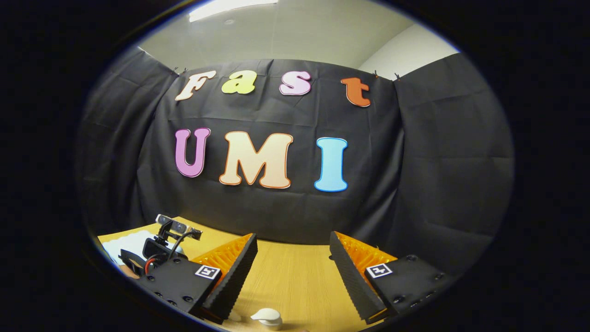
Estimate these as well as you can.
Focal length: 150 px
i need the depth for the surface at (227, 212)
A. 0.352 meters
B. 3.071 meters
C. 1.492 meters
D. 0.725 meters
D
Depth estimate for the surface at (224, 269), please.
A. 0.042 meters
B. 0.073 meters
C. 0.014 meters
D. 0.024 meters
B
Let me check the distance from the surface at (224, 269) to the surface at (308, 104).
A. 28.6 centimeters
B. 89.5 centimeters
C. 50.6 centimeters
B
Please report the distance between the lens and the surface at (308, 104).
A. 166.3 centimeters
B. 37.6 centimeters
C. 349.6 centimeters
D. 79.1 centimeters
D
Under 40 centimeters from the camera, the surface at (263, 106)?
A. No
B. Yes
A
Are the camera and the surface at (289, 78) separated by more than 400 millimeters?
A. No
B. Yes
B
